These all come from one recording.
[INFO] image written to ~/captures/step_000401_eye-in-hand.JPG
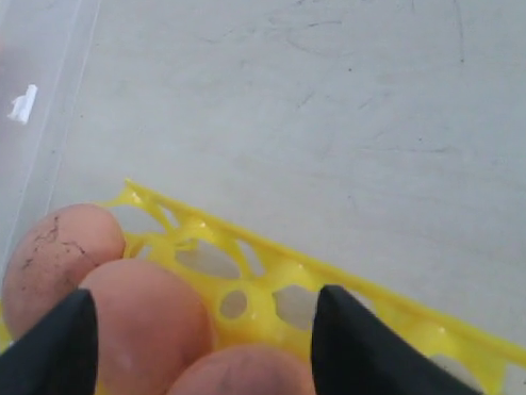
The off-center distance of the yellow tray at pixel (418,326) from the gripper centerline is 7.1 cm right.
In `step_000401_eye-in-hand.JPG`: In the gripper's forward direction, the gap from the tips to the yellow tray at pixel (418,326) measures 4.2 cm.
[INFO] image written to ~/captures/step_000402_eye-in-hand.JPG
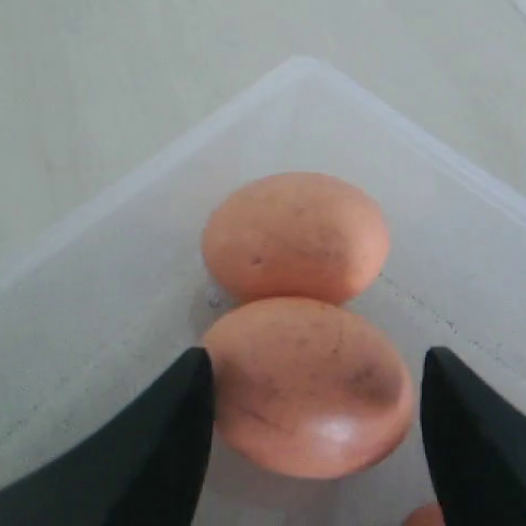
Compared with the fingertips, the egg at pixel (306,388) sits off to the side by 0.4 cm left.
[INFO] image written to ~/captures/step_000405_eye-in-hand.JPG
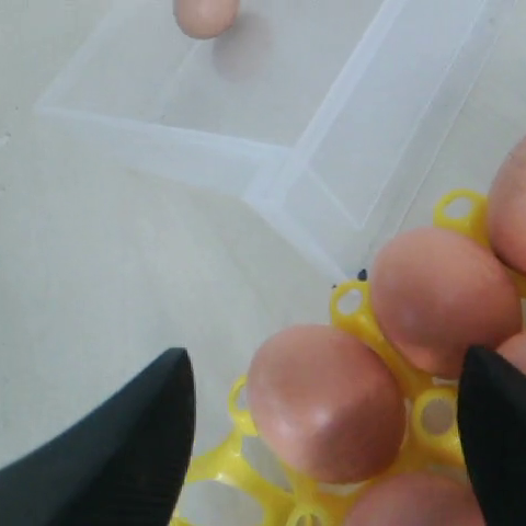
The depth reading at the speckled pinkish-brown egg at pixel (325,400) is 15.0 cm.
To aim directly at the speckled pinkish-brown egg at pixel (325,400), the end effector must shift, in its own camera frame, down.
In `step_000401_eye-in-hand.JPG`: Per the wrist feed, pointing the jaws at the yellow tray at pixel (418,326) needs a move down.
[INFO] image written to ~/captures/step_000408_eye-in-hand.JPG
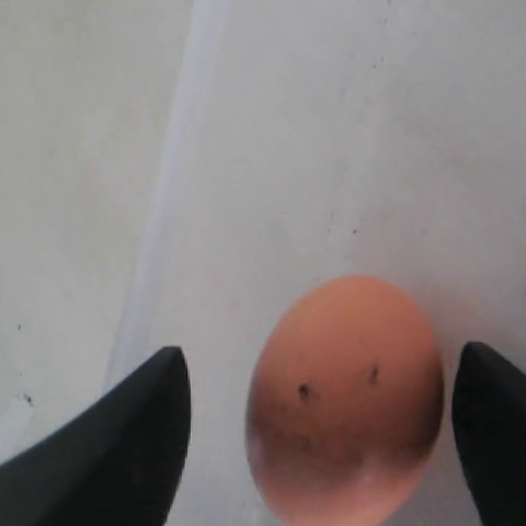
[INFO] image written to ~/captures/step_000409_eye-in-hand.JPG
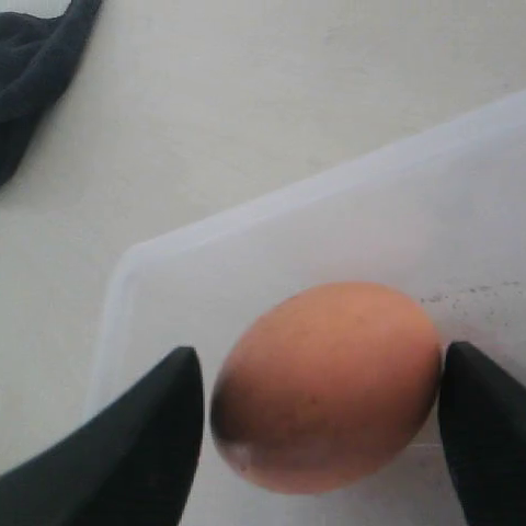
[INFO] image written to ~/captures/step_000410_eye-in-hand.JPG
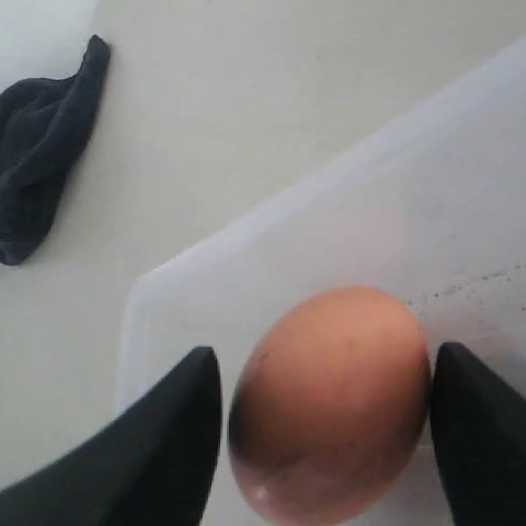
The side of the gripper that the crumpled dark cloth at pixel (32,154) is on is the left.
